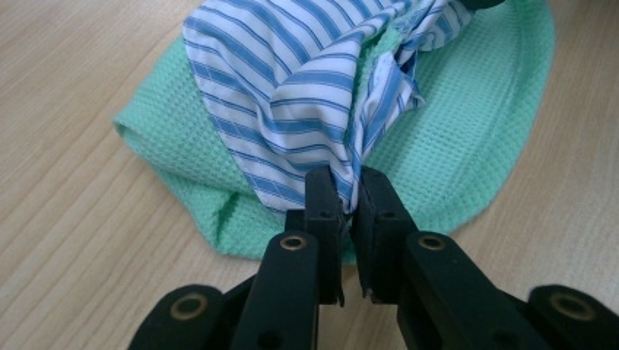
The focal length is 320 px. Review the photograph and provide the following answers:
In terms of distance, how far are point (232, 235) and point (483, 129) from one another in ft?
0.359

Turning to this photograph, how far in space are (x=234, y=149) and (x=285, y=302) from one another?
0.192 ft

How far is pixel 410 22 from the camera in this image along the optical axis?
0.101 metres

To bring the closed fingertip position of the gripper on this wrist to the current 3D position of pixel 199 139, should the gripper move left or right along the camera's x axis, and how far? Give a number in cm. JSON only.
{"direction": "left", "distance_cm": 4.6}

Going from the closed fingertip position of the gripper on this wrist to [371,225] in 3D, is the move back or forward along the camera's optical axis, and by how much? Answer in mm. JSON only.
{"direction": "back", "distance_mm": 38}

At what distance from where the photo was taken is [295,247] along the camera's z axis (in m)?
0.070

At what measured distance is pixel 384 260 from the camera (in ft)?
0.245

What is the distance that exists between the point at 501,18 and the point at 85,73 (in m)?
0.206

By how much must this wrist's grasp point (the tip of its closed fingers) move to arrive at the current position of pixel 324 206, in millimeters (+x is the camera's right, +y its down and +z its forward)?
(-6, 0, -34)

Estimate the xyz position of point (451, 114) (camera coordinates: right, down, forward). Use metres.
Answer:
(0.060, -0.026, 0.133)

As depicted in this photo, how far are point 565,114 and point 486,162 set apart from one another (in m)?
0.042

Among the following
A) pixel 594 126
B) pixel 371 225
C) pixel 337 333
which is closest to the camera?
pixel 371 225

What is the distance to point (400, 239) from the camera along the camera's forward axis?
2.88 inches

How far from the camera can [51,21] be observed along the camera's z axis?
0.574 ft

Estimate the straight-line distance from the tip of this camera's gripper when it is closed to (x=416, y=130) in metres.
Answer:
0.047

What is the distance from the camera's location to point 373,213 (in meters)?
0.076

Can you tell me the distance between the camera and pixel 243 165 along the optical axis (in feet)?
0.331

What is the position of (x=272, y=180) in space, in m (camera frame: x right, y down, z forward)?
(-0.012, 0.002, 0.102)

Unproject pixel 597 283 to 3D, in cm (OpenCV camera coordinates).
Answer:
(9.8, 3.7, 10.7)

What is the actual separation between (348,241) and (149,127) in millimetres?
73

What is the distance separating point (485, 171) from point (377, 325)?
0.234ft

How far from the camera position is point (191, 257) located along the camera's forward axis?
0.395 ft

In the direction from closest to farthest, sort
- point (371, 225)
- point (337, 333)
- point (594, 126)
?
point (371, 225) → point (337, 333) → point (594, 126)

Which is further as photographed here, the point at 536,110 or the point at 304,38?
the point at 536,110

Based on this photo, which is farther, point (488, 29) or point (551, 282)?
point (488, 29)

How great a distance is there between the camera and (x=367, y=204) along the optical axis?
8.1 cm
